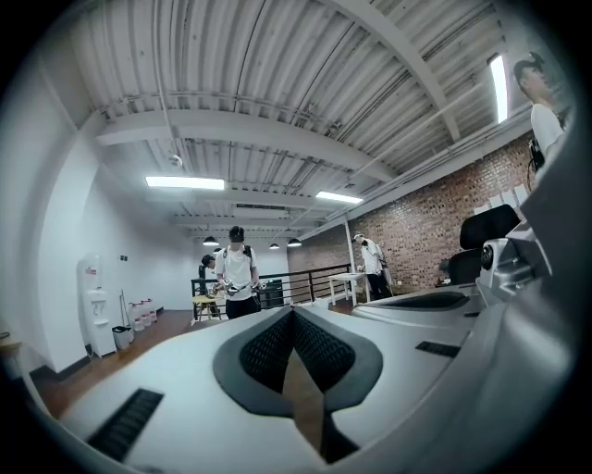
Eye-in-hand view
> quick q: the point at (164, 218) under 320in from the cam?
yes
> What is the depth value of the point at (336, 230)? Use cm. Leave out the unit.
511.2
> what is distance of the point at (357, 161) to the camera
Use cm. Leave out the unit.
213.9
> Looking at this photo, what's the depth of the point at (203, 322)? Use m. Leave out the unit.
0.904
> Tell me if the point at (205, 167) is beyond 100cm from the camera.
yes
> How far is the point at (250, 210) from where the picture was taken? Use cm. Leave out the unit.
373.4
